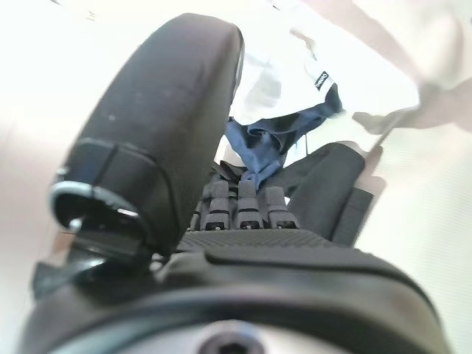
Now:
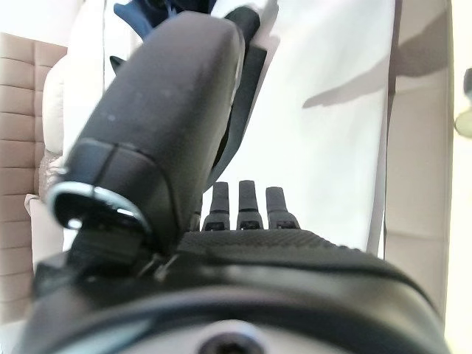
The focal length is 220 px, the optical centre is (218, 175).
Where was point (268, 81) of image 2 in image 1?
[376, 224]
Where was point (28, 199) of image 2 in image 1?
hidden
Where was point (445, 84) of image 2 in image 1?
out of view
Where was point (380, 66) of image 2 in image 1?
out of view
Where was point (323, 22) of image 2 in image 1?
[446, 167]
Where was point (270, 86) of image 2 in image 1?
[379, 231]
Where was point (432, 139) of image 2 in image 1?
out of view
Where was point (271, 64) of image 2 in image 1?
[380, 205]
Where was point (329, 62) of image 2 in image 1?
[456, 214]
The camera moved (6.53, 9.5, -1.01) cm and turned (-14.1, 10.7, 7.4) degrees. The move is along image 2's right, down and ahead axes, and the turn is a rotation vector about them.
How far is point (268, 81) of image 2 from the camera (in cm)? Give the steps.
Match in image 1: (376, 224)
Lens distortion: small
Corrected for the turn = (376, 224) rotated by (14.1, -10.7, -7.4) degrees = (320, 151)
Shift in y = 151 - 81 = 70 px
Pixels from centre = 151 - 175 = -24 px
Depth = (focal length × move down - pixels from centre × move ahead) / shift = (220 × 9.5 - (-24) × (-1.01)) / 70 = (2090 - 24.24) / 70 = 2065.76 / 70 = 29.5 cm
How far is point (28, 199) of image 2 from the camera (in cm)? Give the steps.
Match in image 1: hidden, so can't triangulate
Estimated depth ≈ 158.2 cm
